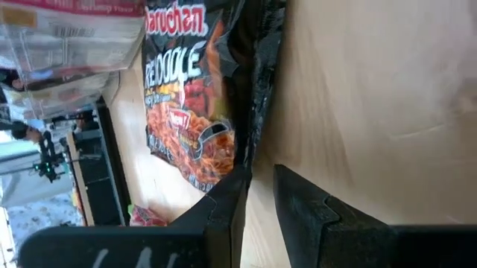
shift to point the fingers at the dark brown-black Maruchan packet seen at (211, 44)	2 cm left, 6 cm up
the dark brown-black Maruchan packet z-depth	11 cm
